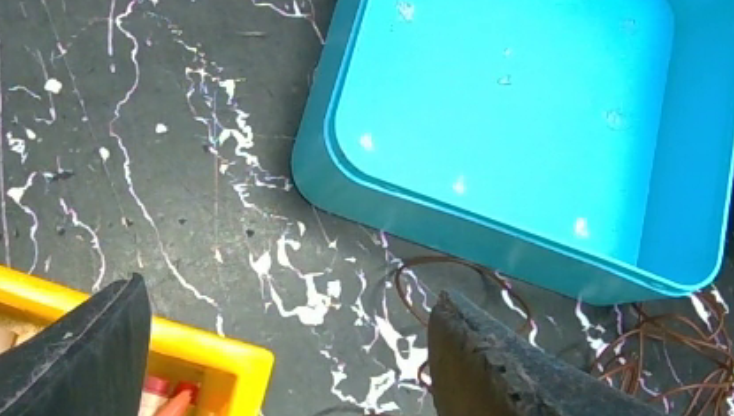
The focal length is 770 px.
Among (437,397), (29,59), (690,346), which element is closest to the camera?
(437,397)

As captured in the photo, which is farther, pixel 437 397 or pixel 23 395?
pixel 437 397

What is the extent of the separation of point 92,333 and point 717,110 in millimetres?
341

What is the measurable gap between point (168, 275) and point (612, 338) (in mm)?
217

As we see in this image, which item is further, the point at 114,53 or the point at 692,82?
the point at 692,82

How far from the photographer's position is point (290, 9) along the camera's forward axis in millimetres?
360

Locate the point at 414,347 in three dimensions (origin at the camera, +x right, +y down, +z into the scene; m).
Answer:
(0.021, 0.063, 0.349)

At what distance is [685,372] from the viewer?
1.301 feet

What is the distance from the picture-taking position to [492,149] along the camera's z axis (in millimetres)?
381

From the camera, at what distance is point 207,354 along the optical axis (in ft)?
0.788

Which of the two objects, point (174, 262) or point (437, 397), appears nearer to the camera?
point (437, 397)

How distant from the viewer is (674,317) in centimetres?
39.9

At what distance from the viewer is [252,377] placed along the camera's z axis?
243 millimetres

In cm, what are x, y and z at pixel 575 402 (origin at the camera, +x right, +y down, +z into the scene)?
(2.4, 2.2, 9.1)

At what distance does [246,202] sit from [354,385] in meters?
0.093

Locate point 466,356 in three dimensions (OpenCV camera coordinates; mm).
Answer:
(15, 23, 118)

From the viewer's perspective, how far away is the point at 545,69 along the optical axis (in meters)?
0.401

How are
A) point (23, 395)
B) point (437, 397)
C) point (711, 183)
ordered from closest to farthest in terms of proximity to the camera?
1. point (23, 395)
2. point (437, 397)
3. point (711, 183)

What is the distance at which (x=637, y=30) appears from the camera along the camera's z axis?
1.396 ft

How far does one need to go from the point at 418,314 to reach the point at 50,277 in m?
0.157

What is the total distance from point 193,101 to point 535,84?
0.569 feet

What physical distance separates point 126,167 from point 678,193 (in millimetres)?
260

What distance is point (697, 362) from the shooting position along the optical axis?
15.77 inches
